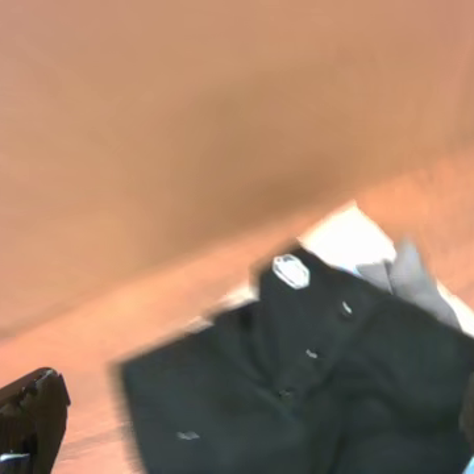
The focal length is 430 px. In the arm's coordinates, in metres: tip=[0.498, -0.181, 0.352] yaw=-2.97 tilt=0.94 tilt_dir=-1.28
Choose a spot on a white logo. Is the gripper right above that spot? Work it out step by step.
White logo: pixel (290, 270)
Where the gripper would land: (320, 448)
Gap right in the picture ≈ -0.018 m
Gap up in the picture ≈ 0.145 m
Picture right, in the arm's axes = (cos(yaw), sin(yaw)) = (cos(-2.97), sin(-2.97)) = (-0.985, -0.171)
Picture up, in the arm's axes = (-sin(yaw), cos(yaw)) = (0.171, -0.985)
Move = gap right × picture right + gap up × picture up = -0.018 × (-0.985, -0.171) + 0.145 × (0.171, -0.985) = (0.043, -0.140) m
Target = tip + move = (0.498, -0.181) + (0.043, -0.140) = (0.541, -0.321) m
Distance to move = √(0.043² + (-0.140)²) = 0.146 m
Lined up (within 0.02 m)? 0.146 ≥ 0.02, so no
